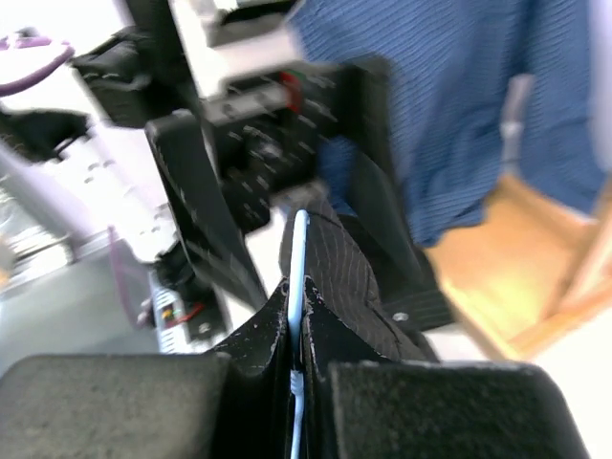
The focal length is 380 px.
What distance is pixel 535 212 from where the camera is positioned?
2.009 feet

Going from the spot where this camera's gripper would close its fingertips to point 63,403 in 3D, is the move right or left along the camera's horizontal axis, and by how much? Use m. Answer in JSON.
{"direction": "left", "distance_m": 0.017}

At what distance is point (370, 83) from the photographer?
0.198m

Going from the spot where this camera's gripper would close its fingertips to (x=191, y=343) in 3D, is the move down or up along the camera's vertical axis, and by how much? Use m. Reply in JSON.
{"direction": "down", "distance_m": 0.165}

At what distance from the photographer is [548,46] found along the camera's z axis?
533 mm

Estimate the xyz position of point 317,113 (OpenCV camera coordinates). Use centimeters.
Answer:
(0.7, -6.6, 20.6)

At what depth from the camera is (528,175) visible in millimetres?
670

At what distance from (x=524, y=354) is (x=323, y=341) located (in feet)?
1.559

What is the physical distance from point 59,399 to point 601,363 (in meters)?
0.614

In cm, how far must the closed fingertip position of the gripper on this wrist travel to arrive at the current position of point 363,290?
7.8

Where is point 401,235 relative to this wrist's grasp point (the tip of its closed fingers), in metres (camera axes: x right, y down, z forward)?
(0.062, -0.018, 0.079)

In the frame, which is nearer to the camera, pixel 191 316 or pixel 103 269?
pixel 191 316

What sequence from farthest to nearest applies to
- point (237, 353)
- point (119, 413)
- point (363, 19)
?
point (363, 19)
point (237, 353)
point (119, 413)

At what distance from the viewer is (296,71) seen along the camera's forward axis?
19.2 cm

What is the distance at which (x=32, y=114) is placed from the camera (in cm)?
41.2

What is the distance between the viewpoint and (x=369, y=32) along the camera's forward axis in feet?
1.456

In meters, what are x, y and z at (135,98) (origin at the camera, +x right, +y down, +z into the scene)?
(-0.122, -0.095, 0.265)

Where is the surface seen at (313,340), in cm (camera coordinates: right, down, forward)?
(0.2, 2.5, 8.6)

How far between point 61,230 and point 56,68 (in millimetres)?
609

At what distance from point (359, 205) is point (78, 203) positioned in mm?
777

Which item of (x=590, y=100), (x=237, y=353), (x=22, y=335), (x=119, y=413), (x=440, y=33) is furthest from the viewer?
(x=22, y=335)

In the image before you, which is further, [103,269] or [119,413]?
[103,269]

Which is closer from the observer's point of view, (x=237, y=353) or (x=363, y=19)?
(x=237, y=353)

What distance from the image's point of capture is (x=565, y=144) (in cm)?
65.3

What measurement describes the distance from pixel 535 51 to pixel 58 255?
1012mm

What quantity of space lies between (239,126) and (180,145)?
46 mm

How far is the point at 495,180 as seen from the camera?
2.126 ft
